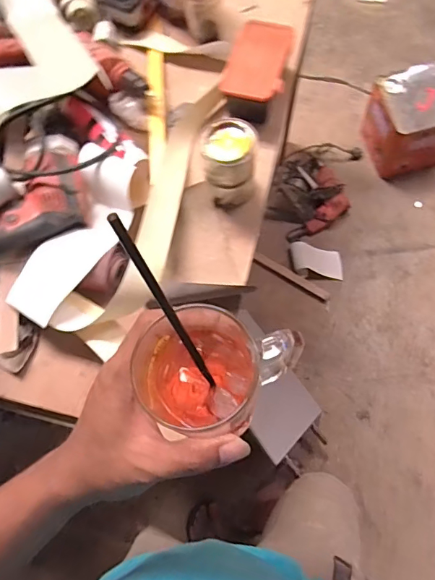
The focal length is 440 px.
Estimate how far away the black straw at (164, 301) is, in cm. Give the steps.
Edges: (109, 214), (213, 388)
Real span ≈ 11.9 cm
Span in pixels = √((213 − 109)² + (388 − 214)²) = 203 px
Distance = focal length × real span ÷ span in pixels = 440 × 11.9 ÷ 203 = 25.8 cm
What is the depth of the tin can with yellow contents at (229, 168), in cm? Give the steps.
Edges: (231, 118), (226, 208)
Real span ≈ 12.8 cm
Span in pixels = √((231 − 226)² + (208 − 118)²) = 90 px
Distance = focal length × real span ÷ span in pixels = 440 × 12.8 ÷ 90 = 62.6 cm
